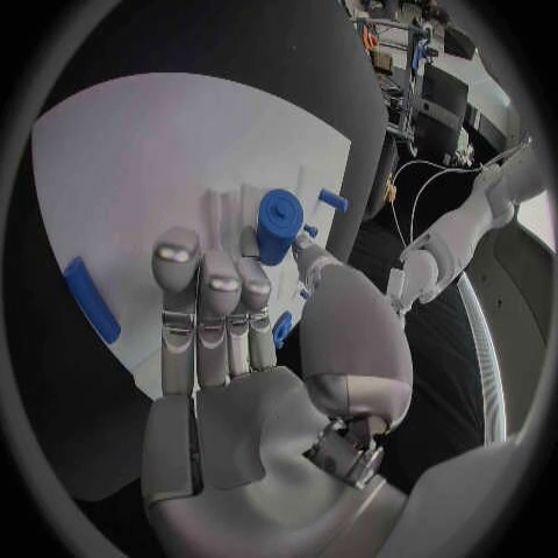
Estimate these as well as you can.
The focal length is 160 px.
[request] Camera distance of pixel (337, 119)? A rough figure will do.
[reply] 181 mm, roughly.
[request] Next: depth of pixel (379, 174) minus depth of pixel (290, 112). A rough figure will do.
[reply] 933 mm farther.
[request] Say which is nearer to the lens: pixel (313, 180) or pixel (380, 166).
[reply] It's pixel (313, 180).
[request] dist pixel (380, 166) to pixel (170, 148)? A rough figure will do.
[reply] 1512 mm
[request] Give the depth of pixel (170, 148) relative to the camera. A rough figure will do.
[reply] I'd say 69 mm.
